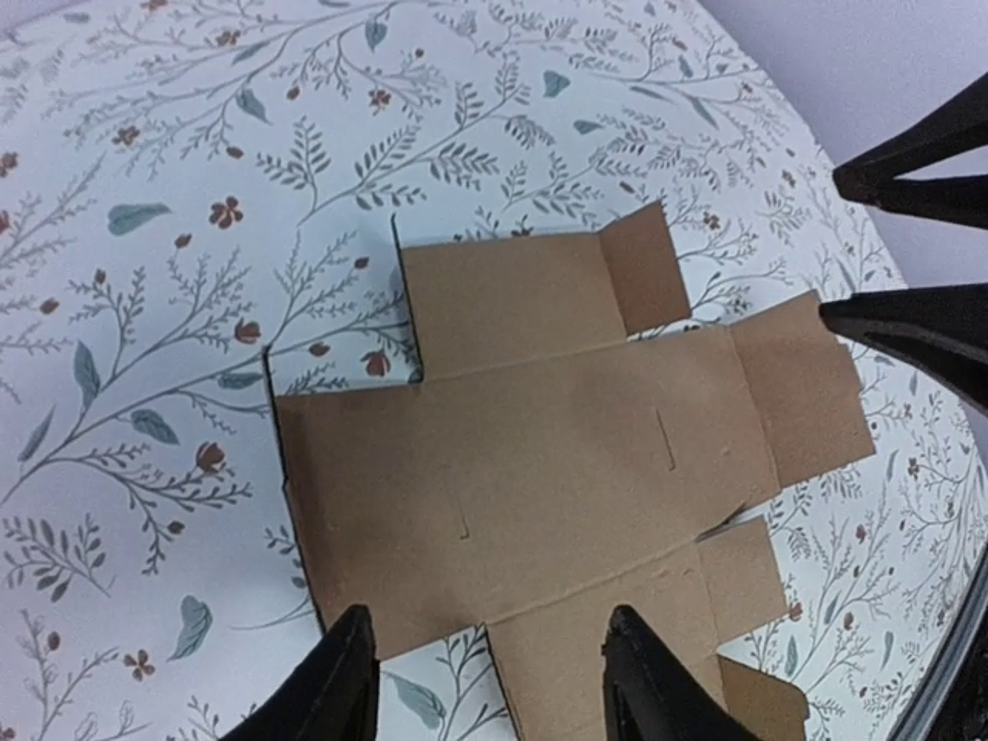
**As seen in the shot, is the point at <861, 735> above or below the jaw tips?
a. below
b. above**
a. below

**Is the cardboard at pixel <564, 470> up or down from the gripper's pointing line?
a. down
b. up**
a. down

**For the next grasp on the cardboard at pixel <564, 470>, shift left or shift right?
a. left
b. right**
b. right

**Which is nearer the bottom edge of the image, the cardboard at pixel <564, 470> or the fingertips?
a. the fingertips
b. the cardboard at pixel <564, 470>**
a. the fingertips

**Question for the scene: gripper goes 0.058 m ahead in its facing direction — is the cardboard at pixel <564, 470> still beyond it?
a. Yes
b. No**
a. Yes

